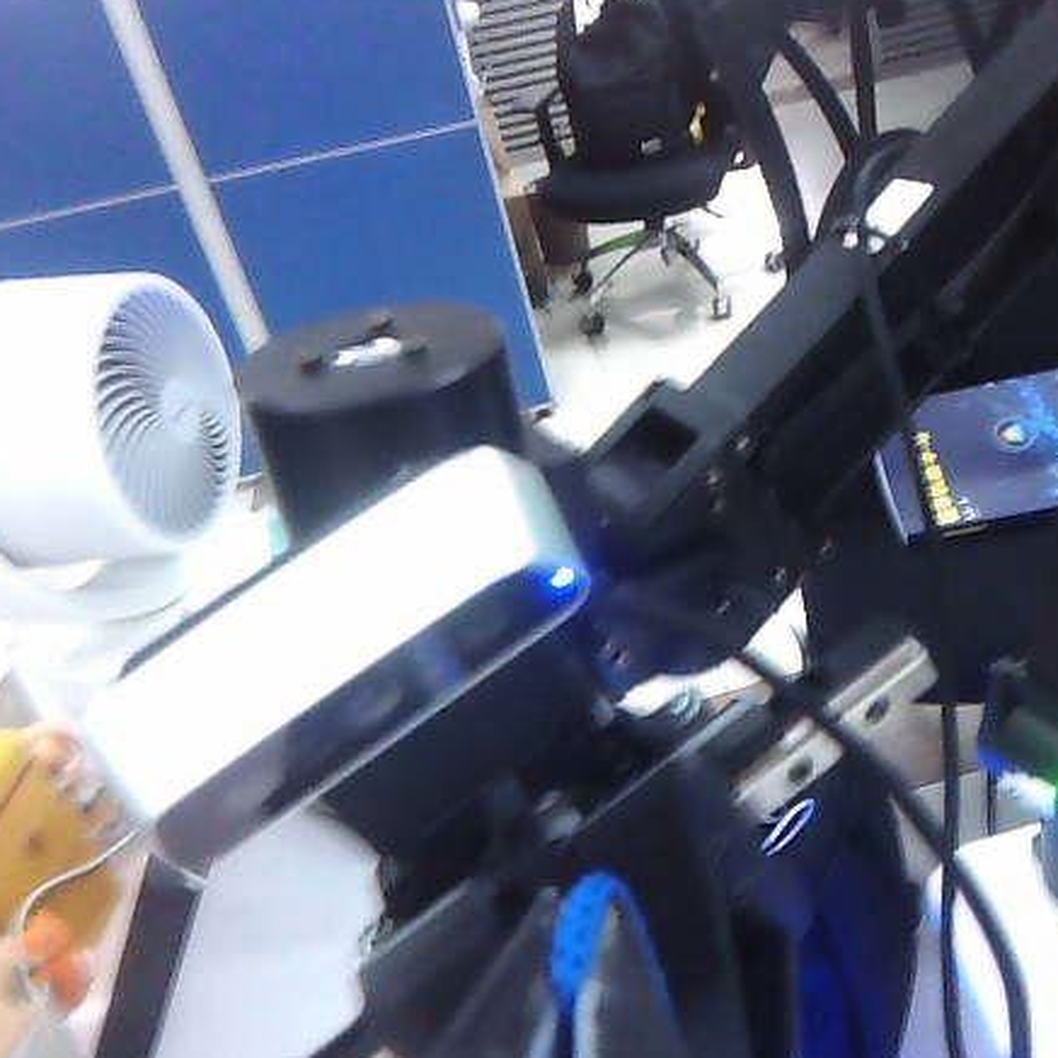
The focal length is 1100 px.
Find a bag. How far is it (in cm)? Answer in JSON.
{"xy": [628, 71], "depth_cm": 257.6}
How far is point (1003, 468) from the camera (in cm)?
125.6
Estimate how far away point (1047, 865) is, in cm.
53.4
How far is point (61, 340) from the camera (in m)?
0.687
